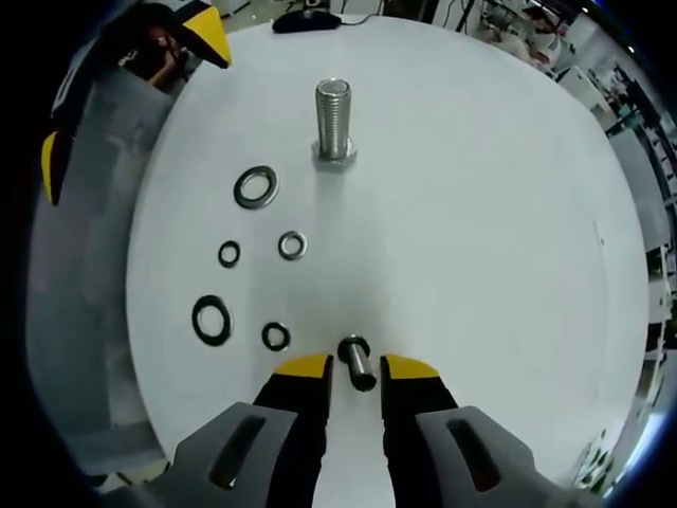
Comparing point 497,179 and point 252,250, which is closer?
point 252,250

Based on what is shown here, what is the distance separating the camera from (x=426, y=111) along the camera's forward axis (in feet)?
0.56

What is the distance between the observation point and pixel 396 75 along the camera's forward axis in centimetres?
18.2

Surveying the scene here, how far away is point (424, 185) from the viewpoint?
6.07 inches

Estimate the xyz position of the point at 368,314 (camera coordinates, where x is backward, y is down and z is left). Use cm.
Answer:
(-13.5, 3.5, -1.3)

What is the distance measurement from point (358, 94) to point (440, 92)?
96 millimetres

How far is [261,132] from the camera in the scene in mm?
160

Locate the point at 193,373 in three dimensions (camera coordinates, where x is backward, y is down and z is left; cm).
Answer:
(-12.1, 8.5, 11.4)

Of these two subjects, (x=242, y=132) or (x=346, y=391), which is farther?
(x=242, y=132)

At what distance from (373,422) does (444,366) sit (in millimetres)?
61

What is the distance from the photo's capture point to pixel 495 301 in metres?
0.14

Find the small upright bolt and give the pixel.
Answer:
(357, 363)

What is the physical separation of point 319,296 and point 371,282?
0.110ft

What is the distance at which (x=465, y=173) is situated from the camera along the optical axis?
0.16 meters

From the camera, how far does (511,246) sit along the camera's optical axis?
0.489ft

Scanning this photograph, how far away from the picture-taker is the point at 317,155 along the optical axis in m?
0.15

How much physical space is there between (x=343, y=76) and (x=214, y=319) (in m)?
0.25

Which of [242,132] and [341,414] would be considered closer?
[341,414]
